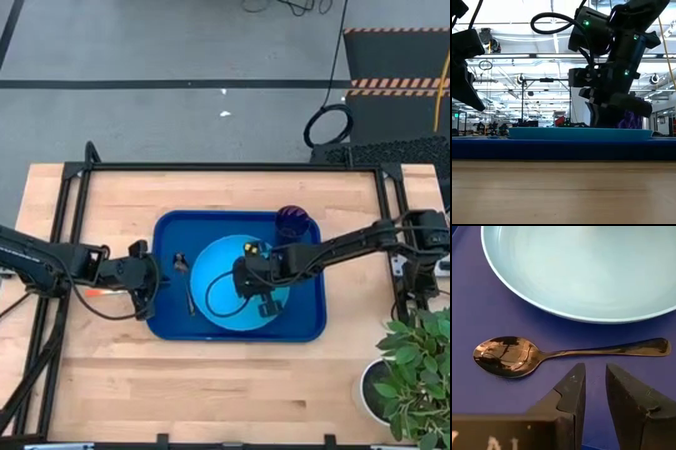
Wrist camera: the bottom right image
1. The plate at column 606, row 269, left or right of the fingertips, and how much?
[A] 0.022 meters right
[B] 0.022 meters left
A
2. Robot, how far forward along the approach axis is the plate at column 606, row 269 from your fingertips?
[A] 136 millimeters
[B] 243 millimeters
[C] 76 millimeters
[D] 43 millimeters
A
